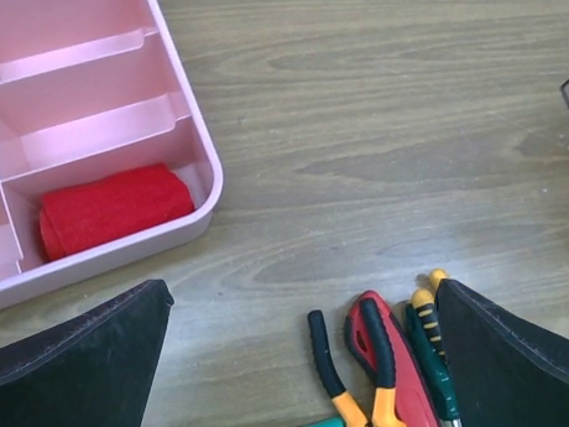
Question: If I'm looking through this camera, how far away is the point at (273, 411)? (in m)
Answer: Roughly 0.330 metres

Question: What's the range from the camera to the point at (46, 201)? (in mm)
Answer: Roughly 298 millimetres

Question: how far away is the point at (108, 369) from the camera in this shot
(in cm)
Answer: Roughly 11.1 centimetres

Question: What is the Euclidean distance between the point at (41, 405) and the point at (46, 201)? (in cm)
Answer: Roughly 23.8 centimetres

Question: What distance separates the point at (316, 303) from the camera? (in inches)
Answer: Roughly 13.8 inches

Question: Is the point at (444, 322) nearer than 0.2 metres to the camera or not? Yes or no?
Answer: Yes

